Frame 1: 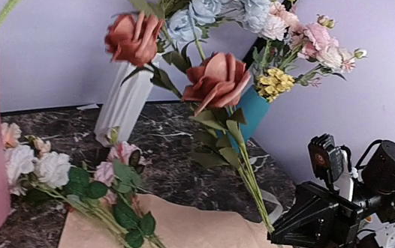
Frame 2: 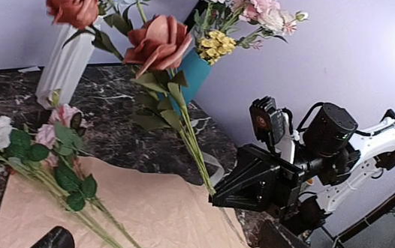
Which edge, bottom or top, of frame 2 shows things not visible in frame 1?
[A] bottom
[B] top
[A] bottom
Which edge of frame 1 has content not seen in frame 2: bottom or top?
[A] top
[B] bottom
[A] top
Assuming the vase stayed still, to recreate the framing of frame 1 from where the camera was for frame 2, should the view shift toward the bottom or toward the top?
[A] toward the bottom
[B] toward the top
[B] toward the top
